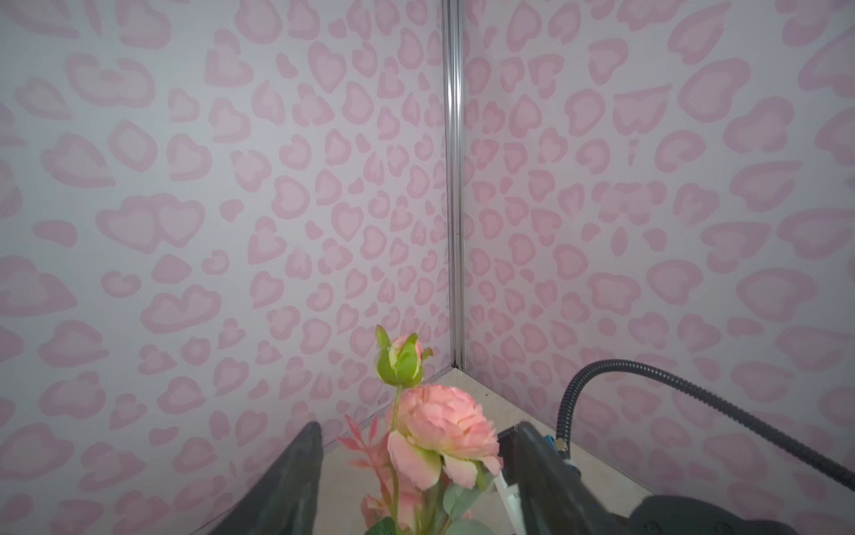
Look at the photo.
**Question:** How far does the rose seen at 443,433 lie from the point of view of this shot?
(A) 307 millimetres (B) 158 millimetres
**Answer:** B

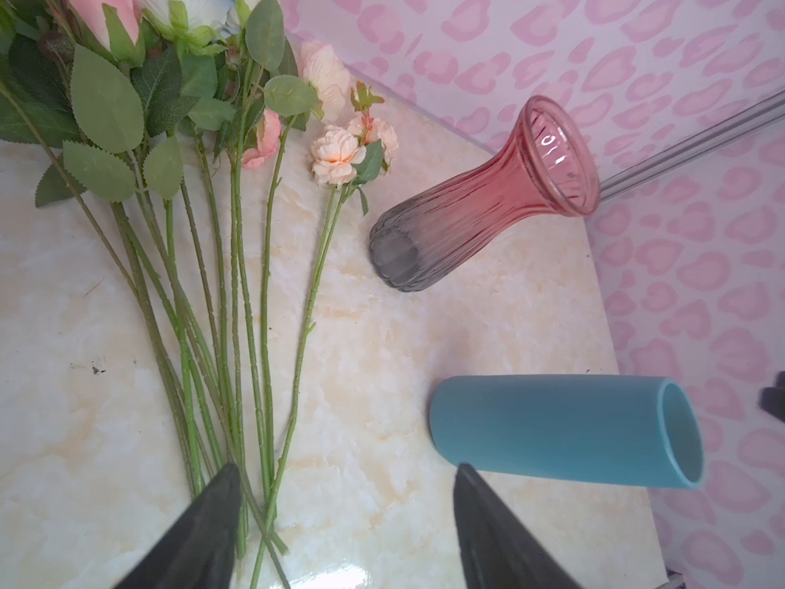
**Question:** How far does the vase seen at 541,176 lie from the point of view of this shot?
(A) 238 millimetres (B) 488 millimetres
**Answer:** A

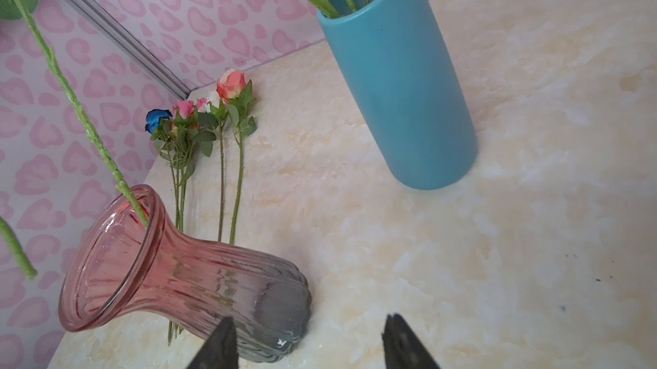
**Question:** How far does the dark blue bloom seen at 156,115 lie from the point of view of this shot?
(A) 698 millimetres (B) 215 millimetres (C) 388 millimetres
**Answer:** A

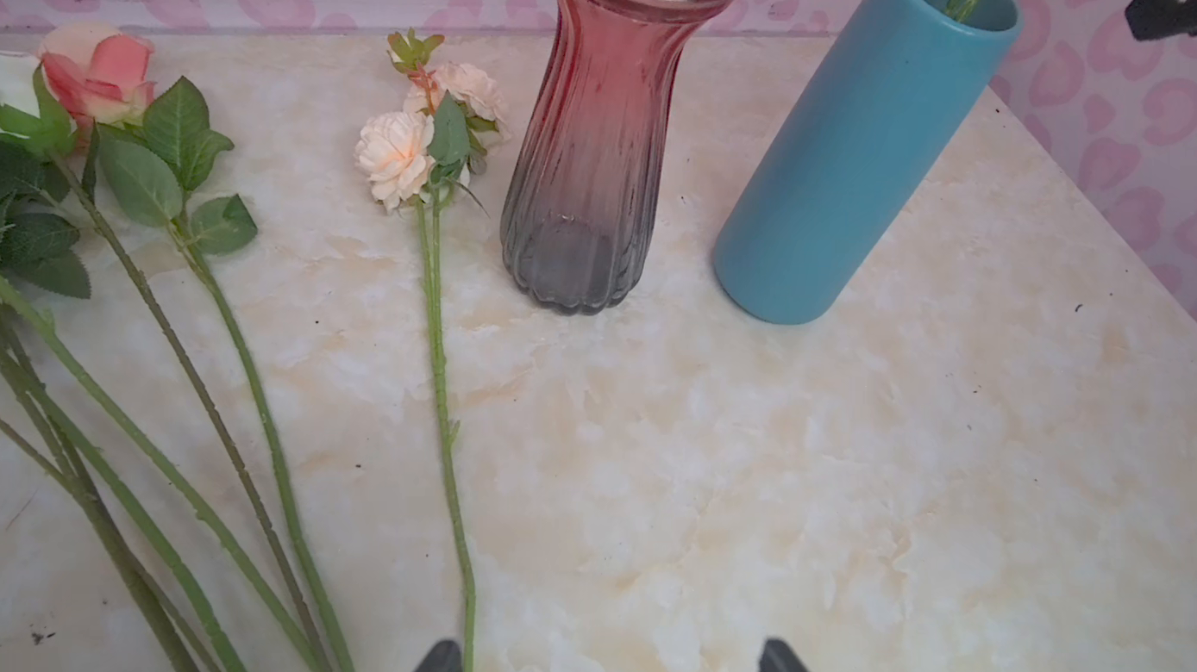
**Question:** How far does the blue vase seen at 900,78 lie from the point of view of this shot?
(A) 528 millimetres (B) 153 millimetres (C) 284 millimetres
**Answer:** C

